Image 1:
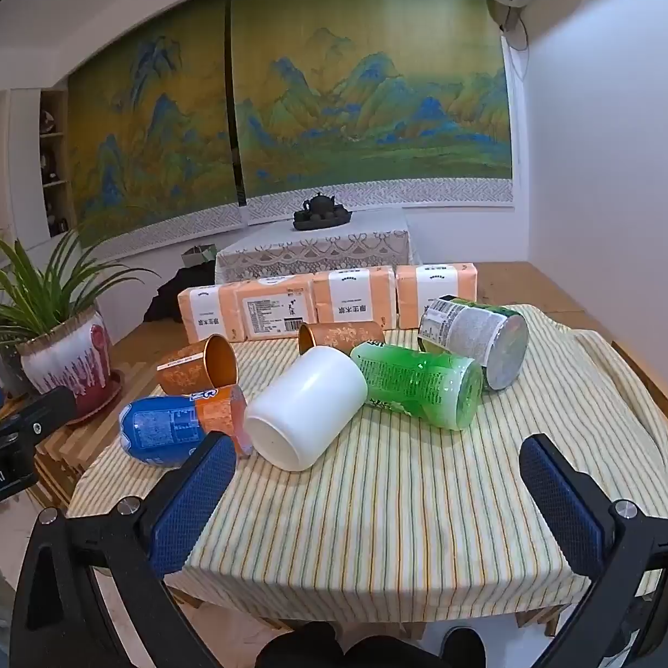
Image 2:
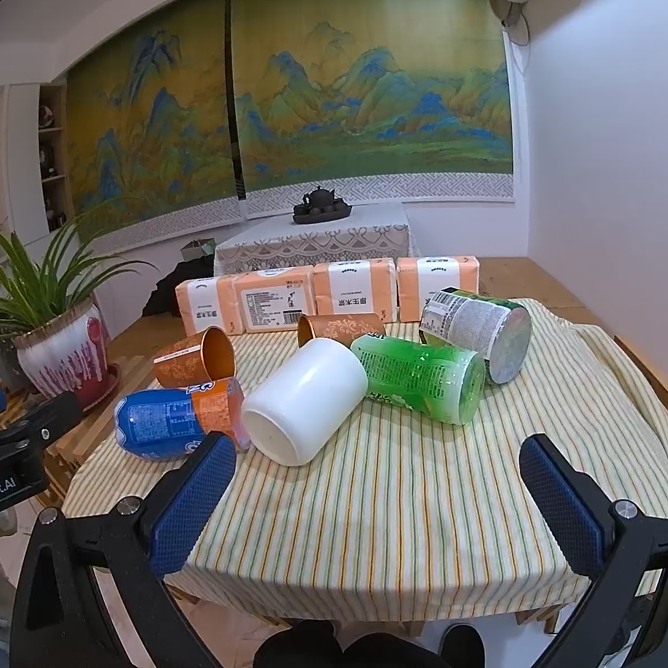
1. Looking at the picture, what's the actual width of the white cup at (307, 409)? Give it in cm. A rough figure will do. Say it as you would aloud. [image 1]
Seven centimetres
